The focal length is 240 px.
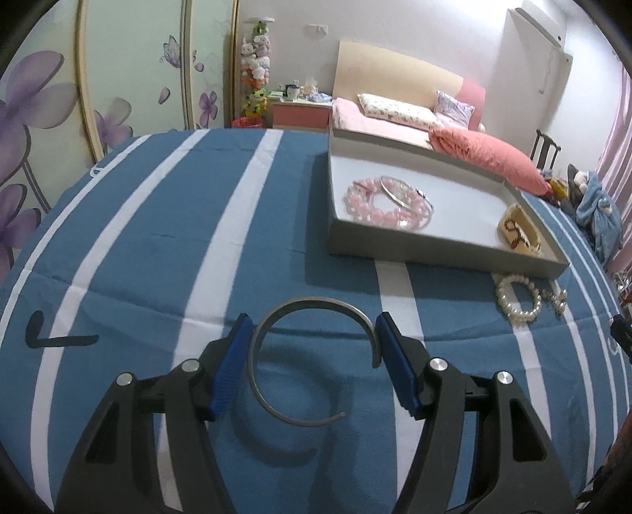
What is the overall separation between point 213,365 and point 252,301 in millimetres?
79

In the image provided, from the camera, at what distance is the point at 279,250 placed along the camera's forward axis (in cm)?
18.6

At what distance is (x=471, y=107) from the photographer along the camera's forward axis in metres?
1.61

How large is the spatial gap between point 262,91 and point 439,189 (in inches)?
74.95

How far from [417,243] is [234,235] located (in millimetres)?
144

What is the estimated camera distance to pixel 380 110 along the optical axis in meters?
1.46

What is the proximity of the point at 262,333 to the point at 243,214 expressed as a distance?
12.5 cm

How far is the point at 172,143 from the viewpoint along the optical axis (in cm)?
31.3

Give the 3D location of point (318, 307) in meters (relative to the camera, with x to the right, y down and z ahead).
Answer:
(0.002, 0.026, 0.129)

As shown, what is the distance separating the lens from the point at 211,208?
21.1cm

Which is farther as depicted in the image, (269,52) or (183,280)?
(269,52)

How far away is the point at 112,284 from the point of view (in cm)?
14.2

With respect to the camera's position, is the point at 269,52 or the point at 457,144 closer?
the point at 457,144

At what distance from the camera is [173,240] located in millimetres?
179

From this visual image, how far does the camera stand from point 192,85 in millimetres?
1006

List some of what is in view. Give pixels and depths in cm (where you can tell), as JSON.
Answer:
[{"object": "pink bead bracelet", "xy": [371, 213]}, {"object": "open silver bangle", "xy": [277, 312]}, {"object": "grey tray", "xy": [435, 247], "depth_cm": 17.4}, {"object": "cream pouch", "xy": [520, 233], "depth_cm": 21.6}]

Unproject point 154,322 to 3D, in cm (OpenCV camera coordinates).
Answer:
(-10.7, 4.2, 13.1)

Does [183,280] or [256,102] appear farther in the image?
[256,102]
